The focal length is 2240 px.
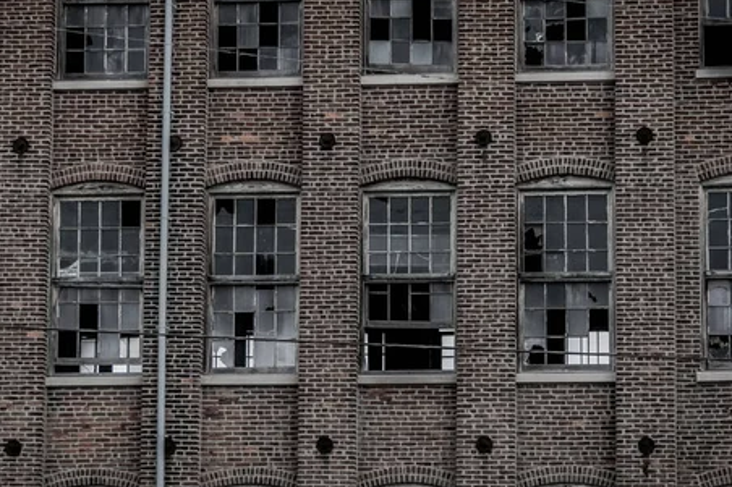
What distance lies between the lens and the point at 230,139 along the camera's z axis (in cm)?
2883

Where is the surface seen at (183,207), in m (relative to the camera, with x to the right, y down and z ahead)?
(-2.33, -0.46, 28.61)

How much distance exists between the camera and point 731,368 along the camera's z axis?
91.3ft

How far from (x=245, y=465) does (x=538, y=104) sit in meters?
5.91

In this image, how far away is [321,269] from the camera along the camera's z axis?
28.4m

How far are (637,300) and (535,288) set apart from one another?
1307mm

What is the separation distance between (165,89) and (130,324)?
10.0 ft

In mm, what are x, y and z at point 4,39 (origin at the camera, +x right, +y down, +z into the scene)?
(-4738, -2671, 29205)

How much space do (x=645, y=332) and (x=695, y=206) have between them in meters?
1.73

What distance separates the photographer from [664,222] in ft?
92.1

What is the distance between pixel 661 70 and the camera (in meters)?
28.4

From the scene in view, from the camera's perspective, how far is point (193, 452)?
1107 inches

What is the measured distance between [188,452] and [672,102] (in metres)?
7.52

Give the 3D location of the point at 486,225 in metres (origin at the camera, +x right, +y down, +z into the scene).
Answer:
(1.53, -0.23, 28.32)

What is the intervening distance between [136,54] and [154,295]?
324 cm

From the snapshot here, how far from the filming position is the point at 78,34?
2939 cm

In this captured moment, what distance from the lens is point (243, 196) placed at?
2876 centimetres

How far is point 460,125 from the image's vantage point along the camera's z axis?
93.4 feet
